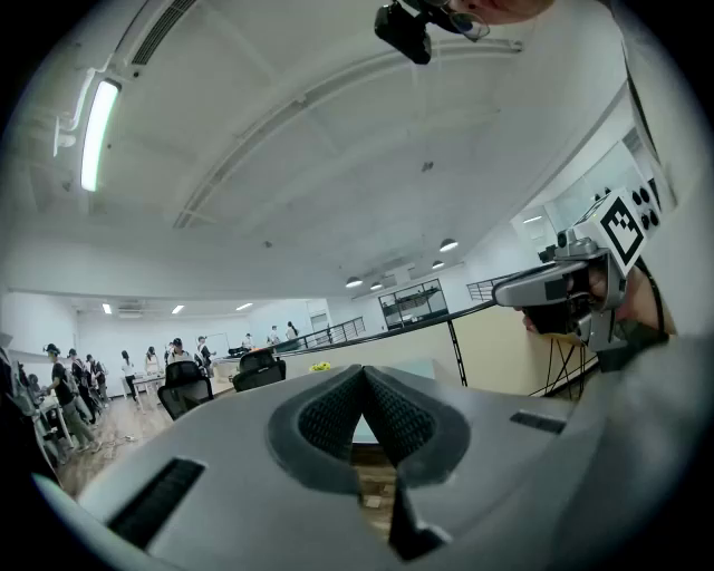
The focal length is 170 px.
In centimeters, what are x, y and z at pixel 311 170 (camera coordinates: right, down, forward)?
(-75.0, -181.6, 234.2)

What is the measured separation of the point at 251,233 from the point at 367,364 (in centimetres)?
361.2

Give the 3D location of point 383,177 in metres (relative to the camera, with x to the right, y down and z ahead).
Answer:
(0.453, -1.950, 2.790)

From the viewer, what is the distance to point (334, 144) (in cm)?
200.4

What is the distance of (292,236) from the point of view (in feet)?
12.900

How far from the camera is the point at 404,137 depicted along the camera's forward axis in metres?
2.021

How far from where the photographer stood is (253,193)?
236.5 cm

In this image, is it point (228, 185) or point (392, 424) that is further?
point (228, 185)

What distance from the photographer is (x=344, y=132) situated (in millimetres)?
1841

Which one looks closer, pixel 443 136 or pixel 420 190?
pixel 443 136

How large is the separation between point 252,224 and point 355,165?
2.355 m

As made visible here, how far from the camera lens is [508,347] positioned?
102.2cm

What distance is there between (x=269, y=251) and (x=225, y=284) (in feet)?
4.647

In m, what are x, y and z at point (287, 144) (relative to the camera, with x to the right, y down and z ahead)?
(-0.968, -1.888, 1.792)

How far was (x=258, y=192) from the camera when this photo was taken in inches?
93.71

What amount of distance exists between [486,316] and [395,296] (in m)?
6.407

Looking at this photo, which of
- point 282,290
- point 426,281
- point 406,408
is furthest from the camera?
point 426,281

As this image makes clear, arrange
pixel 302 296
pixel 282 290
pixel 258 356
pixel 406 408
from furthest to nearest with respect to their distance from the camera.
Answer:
1. pixel 302 296
2. pixel 282 290
3. pixel 258 356
4. pixel 406 408

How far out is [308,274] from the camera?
16.789 ft

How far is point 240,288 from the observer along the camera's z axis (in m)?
3.068

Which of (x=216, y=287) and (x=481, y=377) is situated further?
(x=216, y=287)

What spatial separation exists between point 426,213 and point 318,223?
2.717 metres

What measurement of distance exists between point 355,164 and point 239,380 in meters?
3.210
